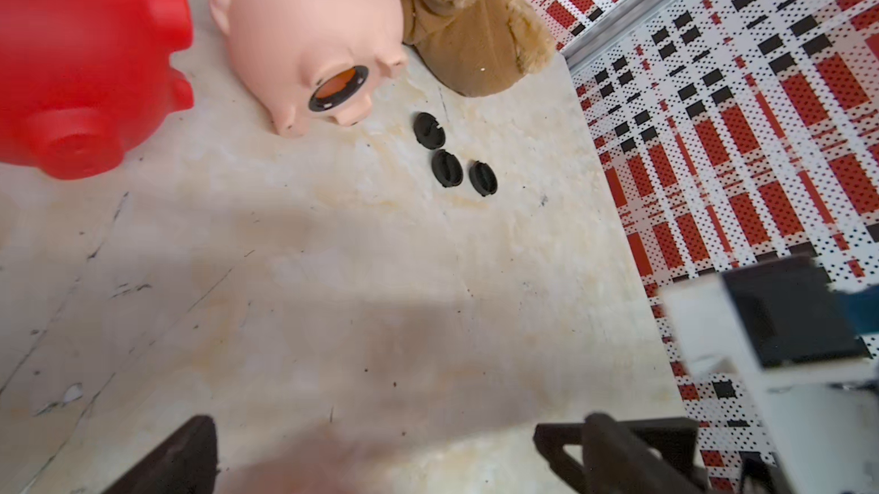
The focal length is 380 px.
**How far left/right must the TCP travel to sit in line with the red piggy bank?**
Left by 11.6cm

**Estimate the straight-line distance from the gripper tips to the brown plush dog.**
Approx. 33.1cm

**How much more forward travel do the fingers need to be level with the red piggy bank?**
Approx. 6.8cm

